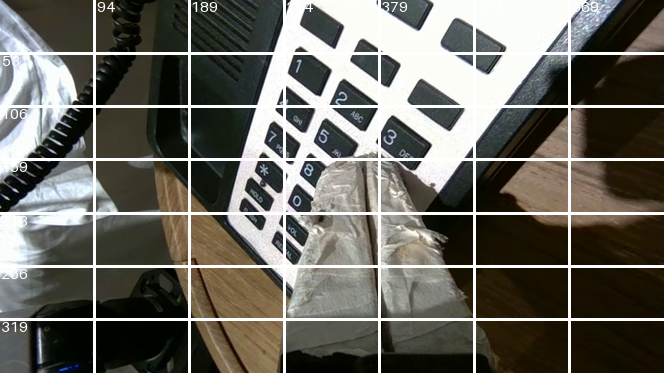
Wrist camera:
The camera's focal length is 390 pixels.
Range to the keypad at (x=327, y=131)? about 13.5 centimeters
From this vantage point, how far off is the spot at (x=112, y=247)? about 62.9 centimeters
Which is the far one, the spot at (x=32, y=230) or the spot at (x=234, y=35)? the spot at (x=32, y=230)
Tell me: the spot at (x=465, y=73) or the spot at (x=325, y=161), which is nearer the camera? the spot at (x=465, y=73)
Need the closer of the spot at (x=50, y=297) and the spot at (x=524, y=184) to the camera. the spot at (x=524, y=184)
